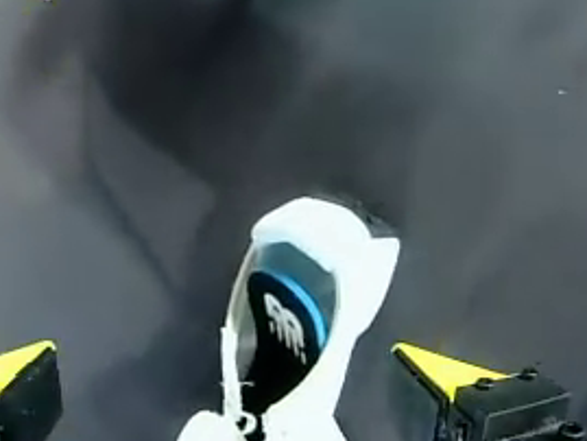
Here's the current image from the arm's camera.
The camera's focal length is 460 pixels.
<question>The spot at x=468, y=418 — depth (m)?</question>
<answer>~0.075m.</answer>
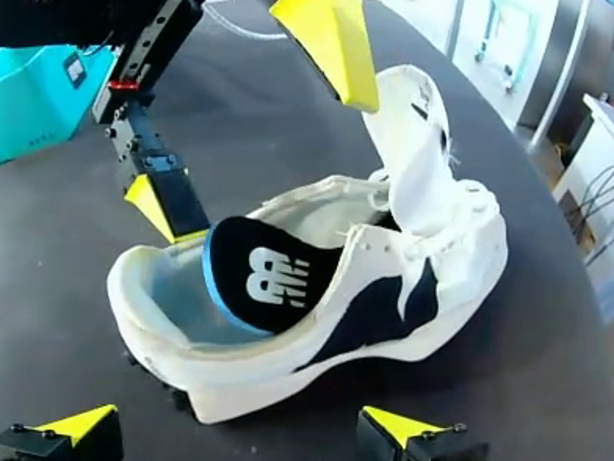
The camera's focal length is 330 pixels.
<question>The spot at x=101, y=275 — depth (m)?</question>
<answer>~0.250m.</answer>
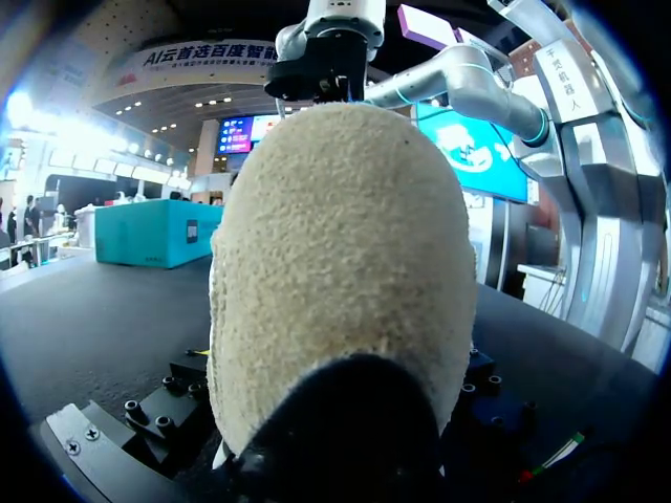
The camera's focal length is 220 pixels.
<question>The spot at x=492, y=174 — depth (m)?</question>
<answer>~1.306m.</answer>
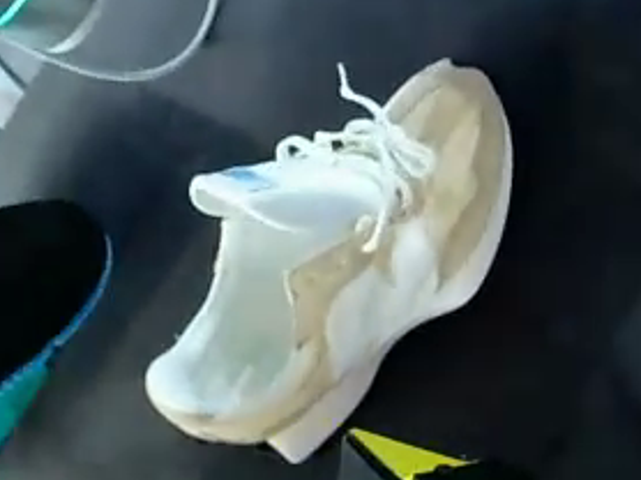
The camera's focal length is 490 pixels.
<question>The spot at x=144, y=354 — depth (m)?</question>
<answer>~0.421m.</answer>
